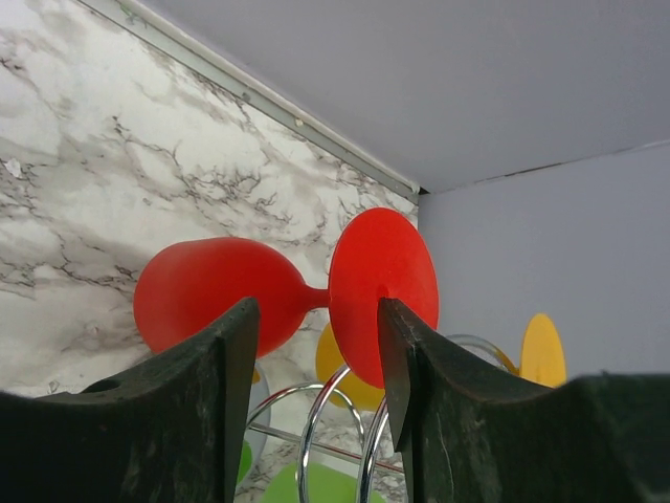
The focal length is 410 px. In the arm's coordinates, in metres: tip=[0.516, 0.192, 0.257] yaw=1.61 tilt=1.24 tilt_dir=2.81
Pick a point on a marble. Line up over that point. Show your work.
Marble: pixel (131, 157)
Going straight down, the gripper lands at: (165, 316)
Gap right in the picture: about 0.013 m, after correcting for the viewing angle (in raw pixels, the point is left of the landing spot)
Gap up in the picture: about 0.133 m
Picture right, in the arm's axes = (cos(yaw), sin(yaw)) = (cos(1.61), sin(1.61)) = (-0.039, 0.999)
Picture up, in the arm's axes = (-sin(yaw), cos(yaw)) = (-0.999, -0.039)
Move = gap right * picture right + gap up * picture up = 0.013 * (-0.039, 0.999) + 0.133 * (-0.999, -0.039) = (-0.133, 0.008) m
Target = tip + move = (0.516, 0.192) + (-0.133, 0.008) = (0.383, 0.200) m
Length of the move = sqrt((-0.133)^2 + 0.008^2) = 0.133 m
Lined up already (within 0.02 m)? 0.133 >= 0.02, so no
